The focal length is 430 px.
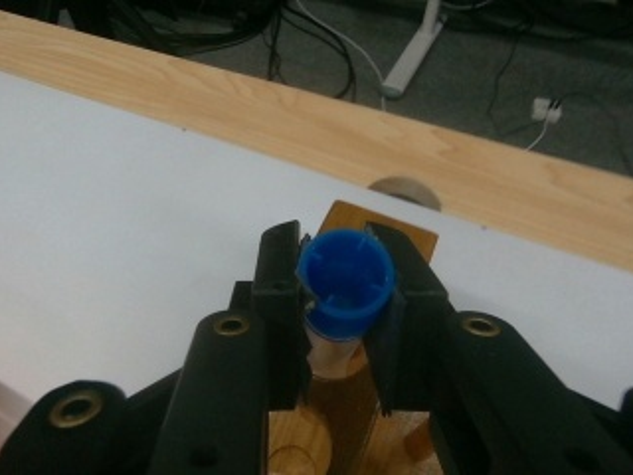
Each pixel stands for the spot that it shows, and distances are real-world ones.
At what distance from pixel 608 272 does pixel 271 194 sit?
18.4 centimetres

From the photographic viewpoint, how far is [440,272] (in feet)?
0.748

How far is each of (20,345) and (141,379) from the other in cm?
6.5

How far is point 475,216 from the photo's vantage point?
0.277 metres

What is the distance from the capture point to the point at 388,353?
80 millimetres

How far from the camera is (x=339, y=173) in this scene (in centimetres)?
29.6

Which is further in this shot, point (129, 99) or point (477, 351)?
point (129, 99)

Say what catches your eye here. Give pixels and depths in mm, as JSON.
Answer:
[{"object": "wooden rack", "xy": [345, 394], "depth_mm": 88}, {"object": "blue-capped tube", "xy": [347, 276], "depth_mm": 91}]

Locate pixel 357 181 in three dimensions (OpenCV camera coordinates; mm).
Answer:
(27, -38, 292)

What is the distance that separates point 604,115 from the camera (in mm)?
1292

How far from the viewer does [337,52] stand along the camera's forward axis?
147.0cm

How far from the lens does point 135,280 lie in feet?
0.721

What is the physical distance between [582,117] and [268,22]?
1078 millimetres

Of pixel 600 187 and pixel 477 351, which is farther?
pixel 600 187

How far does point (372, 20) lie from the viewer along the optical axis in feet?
5.228

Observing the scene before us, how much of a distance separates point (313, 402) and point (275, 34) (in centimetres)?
163.8

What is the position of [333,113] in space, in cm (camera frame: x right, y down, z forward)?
(1.2, -9.5, 33.2)

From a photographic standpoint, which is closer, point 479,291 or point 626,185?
point 479,291
